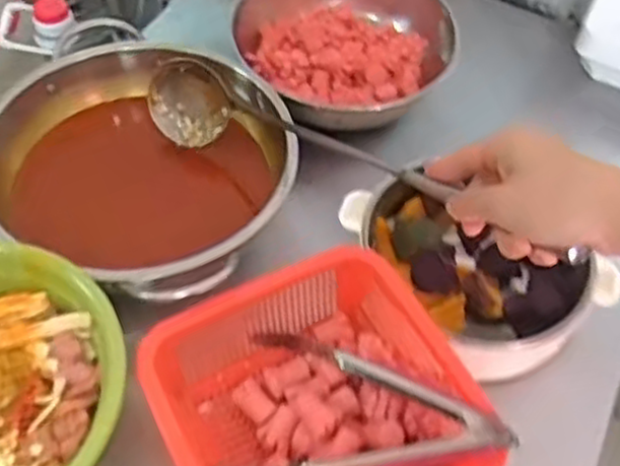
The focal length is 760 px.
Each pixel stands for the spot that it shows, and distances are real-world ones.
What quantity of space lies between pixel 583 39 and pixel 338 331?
1.483 ft

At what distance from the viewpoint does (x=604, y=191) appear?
1.353 feet

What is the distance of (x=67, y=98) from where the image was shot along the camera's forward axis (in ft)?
2.258

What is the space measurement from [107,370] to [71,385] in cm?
2.7

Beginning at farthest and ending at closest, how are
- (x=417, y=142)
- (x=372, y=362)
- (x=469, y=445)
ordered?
1. (x=417, y=142)
2. (x=372, y=362)
3. (x=469, y=445)

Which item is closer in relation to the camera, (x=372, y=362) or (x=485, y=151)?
(x=485, y=151)

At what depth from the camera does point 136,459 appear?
54.8cm

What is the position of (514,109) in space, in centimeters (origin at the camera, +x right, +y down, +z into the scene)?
(25.6, -15.5, 95.1)

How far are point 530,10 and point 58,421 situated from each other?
0.729m

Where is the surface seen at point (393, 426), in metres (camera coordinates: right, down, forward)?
(0.060, 0.140, 0.554)

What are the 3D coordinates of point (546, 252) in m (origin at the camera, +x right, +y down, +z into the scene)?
(0.139, 0.011, 0.450)

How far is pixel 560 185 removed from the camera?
424mm

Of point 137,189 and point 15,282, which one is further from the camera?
point 137,189

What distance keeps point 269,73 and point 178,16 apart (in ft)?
0.560

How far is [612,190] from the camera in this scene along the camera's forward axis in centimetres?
41.0

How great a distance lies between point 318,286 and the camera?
629mm

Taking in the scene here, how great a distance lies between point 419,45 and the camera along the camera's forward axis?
828mm

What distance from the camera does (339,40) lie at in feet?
2.705

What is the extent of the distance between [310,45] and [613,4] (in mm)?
324

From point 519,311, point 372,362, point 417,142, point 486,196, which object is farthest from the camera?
point 417,142

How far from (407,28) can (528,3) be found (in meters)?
0.204

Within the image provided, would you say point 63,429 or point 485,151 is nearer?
point 485,151

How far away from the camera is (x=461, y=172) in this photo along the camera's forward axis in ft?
1.616
